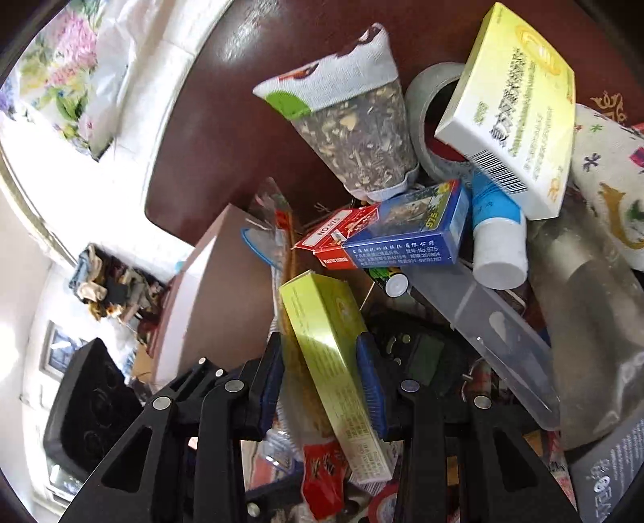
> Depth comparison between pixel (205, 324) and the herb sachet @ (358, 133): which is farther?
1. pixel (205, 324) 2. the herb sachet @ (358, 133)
1
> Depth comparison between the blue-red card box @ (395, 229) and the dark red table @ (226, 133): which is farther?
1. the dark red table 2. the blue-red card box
1
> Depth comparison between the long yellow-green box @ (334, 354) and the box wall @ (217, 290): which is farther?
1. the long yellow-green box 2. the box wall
2
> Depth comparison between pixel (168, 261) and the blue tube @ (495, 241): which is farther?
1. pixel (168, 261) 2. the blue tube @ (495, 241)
1
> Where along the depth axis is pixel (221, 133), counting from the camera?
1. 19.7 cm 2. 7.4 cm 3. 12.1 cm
1
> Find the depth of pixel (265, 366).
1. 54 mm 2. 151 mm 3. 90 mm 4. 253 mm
3
